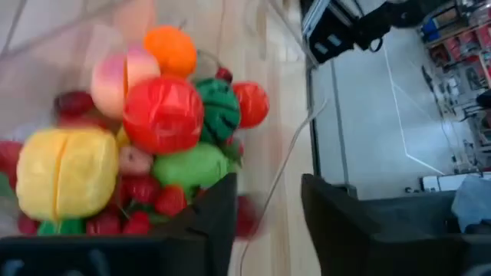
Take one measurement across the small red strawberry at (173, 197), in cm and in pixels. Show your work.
Actual size ≈ 2.3 cm
Endpoints: (159, 212), (182, 189)
Size in the image = √((182 - 159)² + (212 - 189)²) = 33 px
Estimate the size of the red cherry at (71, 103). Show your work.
Actual size ≈ 2.8 cm
Endpoints: (54, 103), (93, 103)
Size in the image = 93 - 54 = 39 px
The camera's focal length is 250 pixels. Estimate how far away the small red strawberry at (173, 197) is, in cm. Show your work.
Distance from the camera = focal length × actual size / size in the image = 250 × 2.3 / 33 = 17.4 cm
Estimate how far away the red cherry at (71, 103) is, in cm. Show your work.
Distance from the camera = focal length × actual size / size in the image = 250 × 2.8 / 39 = 17.9 cm
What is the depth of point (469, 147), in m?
3.974
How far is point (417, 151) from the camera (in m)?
3.255
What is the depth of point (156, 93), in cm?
16.5
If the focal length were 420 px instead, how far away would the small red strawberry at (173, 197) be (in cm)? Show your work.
Distance from the camera = focal length × actual size / size in the image = 420 × 2.3 / 33 = 29.3 cm
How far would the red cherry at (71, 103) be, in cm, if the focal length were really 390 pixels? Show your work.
Distance from the camera = focal length × actual size / size in the image = 390 × 2.8 / 39 = 28.0 cm
